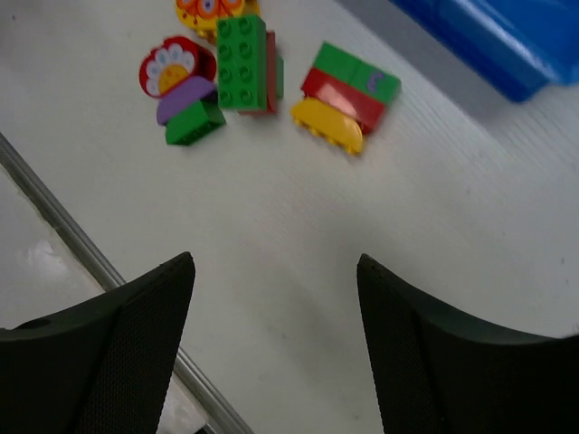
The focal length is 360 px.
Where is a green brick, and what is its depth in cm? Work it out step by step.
Pixel: (332, 61)
Edges: (317, 53), (354, 72)
Apparent size = √((354 − 317)² + (72 − 53)²) = 42 px
Actual size ≈ 3.1 cm
Depth = focal length × actual size / apparent size = 360 × 3.1 / 42 = 26.6 cm
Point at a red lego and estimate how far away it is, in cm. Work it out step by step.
Pixel: (366, 110)
Edges: (307, 76), (377, 121)
Apparent size = √((377 − 307)² + (121 − 76)²) = 83 px
Actual size ≈ 6.3 cm
Depth = focal length × actual size / apparent size = 360 × 6.3 / 83 = 27.3 cm
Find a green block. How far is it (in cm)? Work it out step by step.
Pixel: (242, 50)
Edges: (217, 62), (266, 62)
Apparent size = 266 − 217 = 49 px
Actual size ≈ 3.5 cm
Depth = focal length × actual size / apparent size = 360 × 3.5 / 49 = 25.7 cm
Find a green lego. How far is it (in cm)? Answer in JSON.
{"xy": [278, 58], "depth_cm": 28.8}
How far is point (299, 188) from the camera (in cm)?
31.2
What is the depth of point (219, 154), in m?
0.332
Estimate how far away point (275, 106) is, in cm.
30.7
